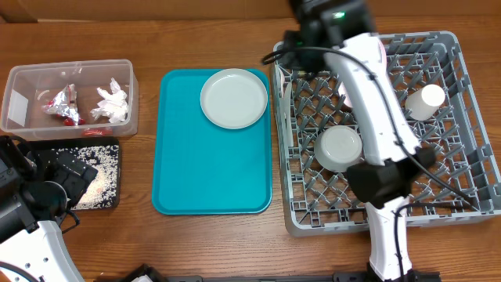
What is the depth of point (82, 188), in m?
0.581
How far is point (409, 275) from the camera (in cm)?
67.0
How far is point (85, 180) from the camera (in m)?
0.583
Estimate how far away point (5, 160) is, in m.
0.459
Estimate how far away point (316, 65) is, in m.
0.669
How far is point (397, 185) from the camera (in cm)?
56.0
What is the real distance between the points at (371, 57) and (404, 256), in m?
0.380
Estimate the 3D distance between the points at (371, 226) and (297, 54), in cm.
33.7
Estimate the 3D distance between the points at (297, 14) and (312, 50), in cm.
6.3
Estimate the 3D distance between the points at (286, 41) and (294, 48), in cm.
2.2
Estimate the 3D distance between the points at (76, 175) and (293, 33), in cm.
45.3
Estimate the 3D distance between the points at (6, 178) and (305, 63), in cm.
49.8
